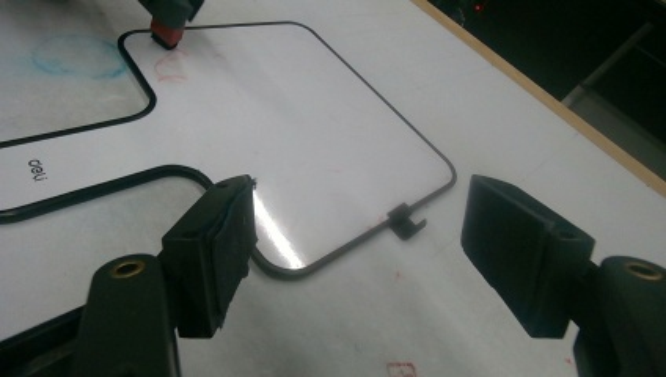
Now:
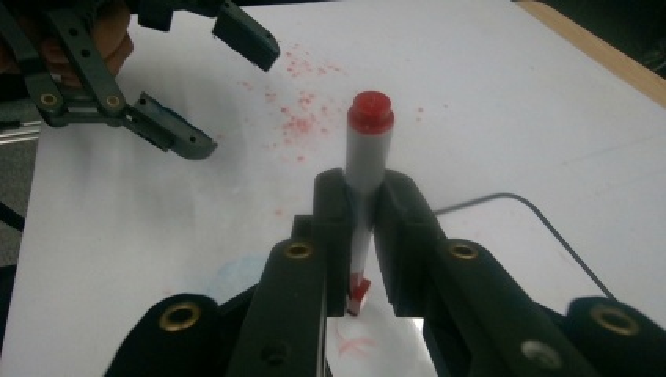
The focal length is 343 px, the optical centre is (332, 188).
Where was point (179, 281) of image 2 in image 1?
[0, 40]
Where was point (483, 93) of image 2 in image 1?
out of view
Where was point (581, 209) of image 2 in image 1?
[346, 37]
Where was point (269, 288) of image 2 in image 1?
on the gripper
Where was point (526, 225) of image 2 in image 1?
[306, 38]
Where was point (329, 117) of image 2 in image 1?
out of view
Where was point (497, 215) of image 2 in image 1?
[285, 32]
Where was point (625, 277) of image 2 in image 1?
[367, 67]
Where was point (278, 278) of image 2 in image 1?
on the gripper
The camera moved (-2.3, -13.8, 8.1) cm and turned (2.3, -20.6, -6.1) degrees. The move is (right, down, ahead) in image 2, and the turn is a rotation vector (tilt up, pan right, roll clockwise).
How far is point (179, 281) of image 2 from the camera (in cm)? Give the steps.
In image 1: (0, 40)
Lens distortion: small
With the camera's turn undone = (0, 40) rotated by (-2.3, 20.6, 6.1) degrees = (198, 64)
Shift in y = 64 - 281 = -217 px
Pixels from centre = 64 - 188 = -124 px
Depth = (focal length * move down - pixels from centre * move ahead) / shift = (343 * (-13.8) - (-124) * 8.1) / (-217) = (-4733.4 - (-1004.4)) / (-217) = -3729 / (-217) = 17.2 cm
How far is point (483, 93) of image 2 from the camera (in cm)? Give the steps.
In image 1: out of view, so can't triangulate
Estimated depth ~ 29.6 cm
